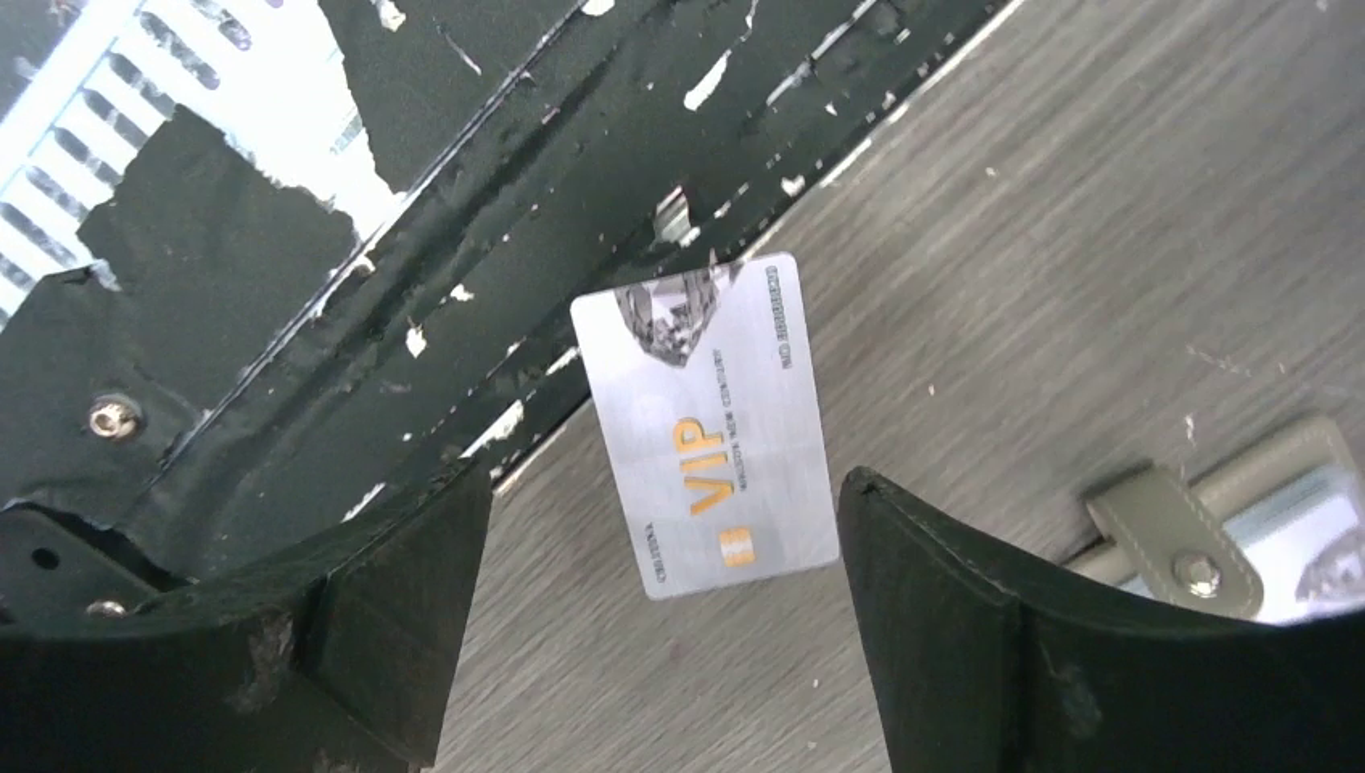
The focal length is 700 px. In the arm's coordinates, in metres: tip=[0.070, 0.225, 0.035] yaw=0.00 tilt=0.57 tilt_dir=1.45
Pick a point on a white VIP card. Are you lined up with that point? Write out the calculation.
White VIP card: pixel (694, 345)
Spot straight below the gripper: (653, 434)
Error right in the picture ≈ 0.010 m
Error up in the picture ≈ 0.023 m
Picture right, in the arm's axes = (cos(yaw), sin(yaw)) = (cos(0.00), sin(0.00)) = (1.000, 0.000)
Picture up, in the arm's axes = (-sin(yaw), cos(yaw)) = (0.000, 1.000)
Move = error right × picture right + error up × picture up = 0.010 × (1.000, 0.000) + 0.023 × (0.000, 1.000) = (0.010, 0.023) m
Target = tip + move = (0.070, 0.225) + (0.010, 0.023) = (0.080, 0.248) m
Distance to move = √(0.010² + 0.023²) = 0.025 m
Lined up (within 0.02 m)? 0.025 ≥ 0.02, so no
